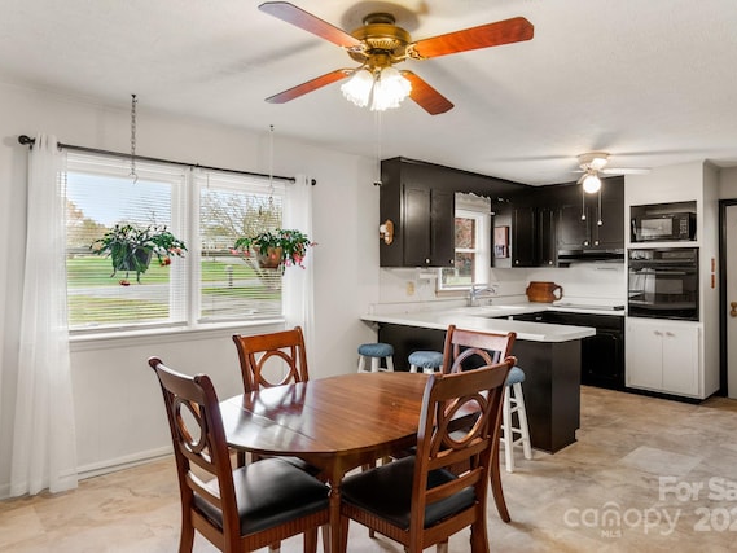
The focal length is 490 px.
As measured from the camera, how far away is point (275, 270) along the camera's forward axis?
360 cm

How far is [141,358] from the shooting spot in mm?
3364

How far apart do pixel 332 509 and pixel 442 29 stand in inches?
78.5

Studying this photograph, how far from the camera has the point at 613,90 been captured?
2.82 meters

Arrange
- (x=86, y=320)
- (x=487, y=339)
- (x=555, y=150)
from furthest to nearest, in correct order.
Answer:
(x=555, y=150) > (x=86, y=320) > (x=487, y=339)

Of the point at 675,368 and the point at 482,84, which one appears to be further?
the point at 675,368

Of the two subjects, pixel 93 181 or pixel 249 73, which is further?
pixel 93 181

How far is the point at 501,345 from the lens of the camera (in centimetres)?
255

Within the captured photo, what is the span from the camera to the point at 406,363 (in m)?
4.47

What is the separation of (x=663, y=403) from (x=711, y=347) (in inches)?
28.9

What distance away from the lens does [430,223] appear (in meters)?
4.75

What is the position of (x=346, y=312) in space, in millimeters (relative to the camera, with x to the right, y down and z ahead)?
(-198, 328, 4466)

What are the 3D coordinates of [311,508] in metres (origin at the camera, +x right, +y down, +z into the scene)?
(-0.20, 0.83, 1.77)

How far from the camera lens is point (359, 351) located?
4.25 metres

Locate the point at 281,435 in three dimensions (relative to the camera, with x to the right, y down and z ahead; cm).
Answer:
(-31, 57, 178)

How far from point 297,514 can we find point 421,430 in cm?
55

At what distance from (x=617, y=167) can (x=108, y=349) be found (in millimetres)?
4783

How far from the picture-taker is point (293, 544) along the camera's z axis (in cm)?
238

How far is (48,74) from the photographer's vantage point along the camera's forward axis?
272 centimetres

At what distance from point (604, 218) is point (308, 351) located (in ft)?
11.9

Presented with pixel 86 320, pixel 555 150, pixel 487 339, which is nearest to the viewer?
pixel 487 339

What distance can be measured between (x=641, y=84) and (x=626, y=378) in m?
3.45
